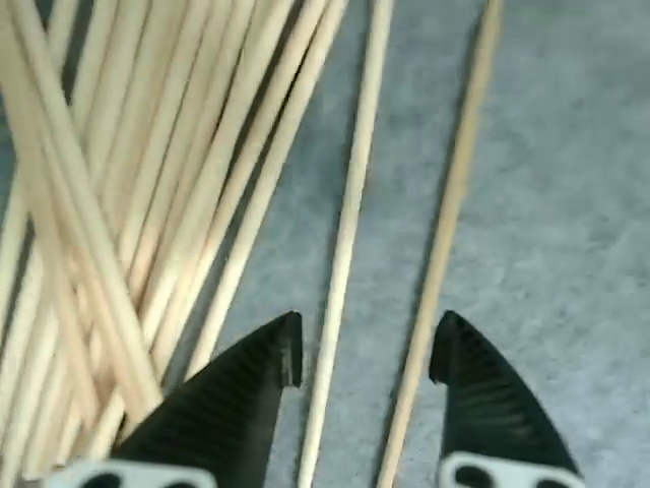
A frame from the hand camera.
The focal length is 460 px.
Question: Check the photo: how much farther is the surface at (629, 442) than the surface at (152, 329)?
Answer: Something like 5.3 centimetres.

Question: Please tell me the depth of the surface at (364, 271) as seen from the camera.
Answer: Somewhere near 16.1 centimetres.

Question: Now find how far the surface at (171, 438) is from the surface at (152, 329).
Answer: About 6.7 centimetres, straight-line.

